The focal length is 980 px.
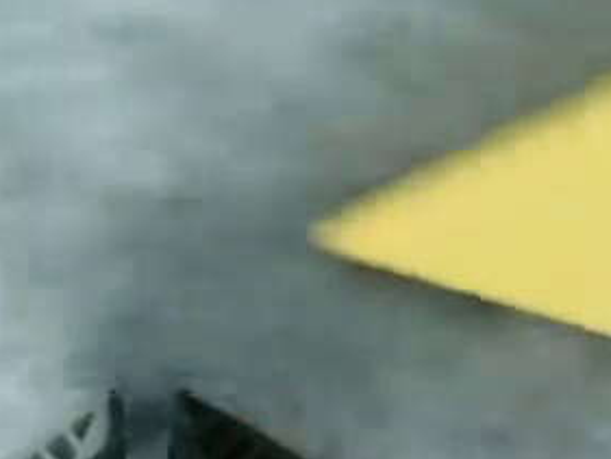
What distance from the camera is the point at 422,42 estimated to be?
0.117 metres

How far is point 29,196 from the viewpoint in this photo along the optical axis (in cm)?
11.7

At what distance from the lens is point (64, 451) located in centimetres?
11.0

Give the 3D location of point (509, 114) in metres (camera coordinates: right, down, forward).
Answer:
(0.024, -0.014, 0.120)

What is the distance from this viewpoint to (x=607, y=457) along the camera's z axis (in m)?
0.132

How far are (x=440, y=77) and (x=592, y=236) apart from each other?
26mm

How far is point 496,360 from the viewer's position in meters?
0.127

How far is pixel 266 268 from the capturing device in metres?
0.122

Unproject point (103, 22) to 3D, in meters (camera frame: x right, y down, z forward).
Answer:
(-0.023, -0.024, 0.113)

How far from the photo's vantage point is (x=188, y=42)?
0.376 feet

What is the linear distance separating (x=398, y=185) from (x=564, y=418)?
3.9 centimetres

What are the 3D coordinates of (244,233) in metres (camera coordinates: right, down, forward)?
(-0.007, 0.001, 0.120)

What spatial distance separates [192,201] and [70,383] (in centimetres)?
2.9

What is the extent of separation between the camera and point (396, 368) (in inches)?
4.97

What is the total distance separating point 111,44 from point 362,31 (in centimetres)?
2.9

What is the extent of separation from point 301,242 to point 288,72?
0.067 ft

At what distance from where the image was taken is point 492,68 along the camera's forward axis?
0.388 ft

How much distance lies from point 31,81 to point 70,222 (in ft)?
0.057
